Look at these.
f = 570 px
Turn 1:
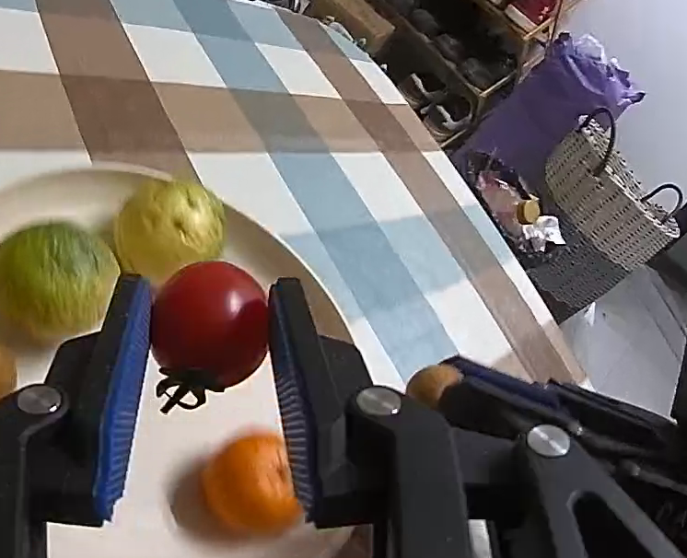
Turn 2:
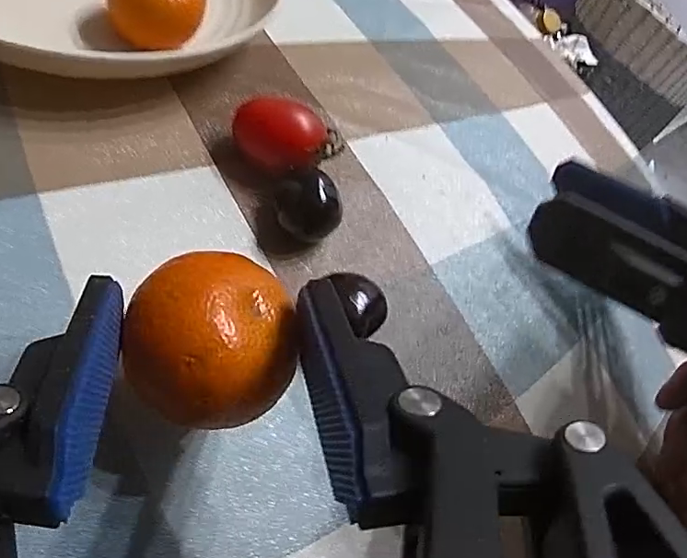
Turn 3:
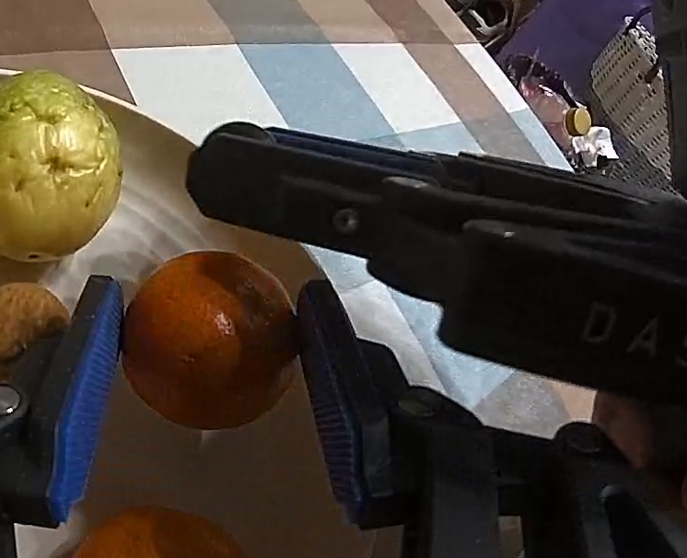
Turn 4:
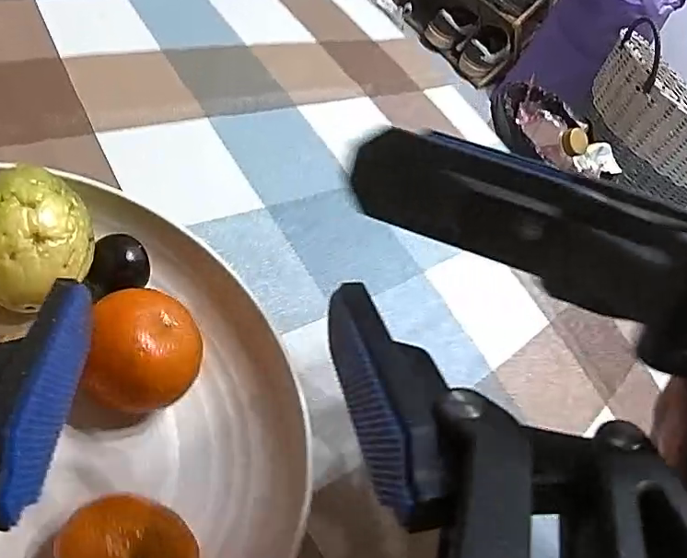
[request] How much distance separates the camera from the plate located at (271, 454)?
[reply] about 193 millimetres
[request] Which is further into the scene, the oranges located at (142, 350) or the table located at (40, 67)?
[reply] the table
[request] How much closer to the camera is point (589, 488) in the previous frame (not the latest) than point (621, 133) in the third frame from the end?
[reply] 338 millimetres
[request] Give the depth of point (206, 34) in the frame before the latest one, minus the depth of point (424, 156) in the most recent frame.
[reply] 126 millimetres
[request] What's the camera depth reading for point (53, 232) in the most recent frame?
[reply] about 163 millimetres
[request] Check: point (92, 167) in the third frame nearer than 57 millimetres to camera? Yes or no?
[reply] no
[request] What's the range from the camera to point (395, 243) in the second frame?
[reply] about 223 millimetres
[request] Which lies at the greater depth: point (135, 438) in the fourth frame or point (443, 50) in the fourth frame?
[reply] point (443, 50) in the fourth frame
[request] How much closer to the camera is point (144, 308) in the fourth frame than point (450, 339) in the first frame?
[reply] 207 millimetres
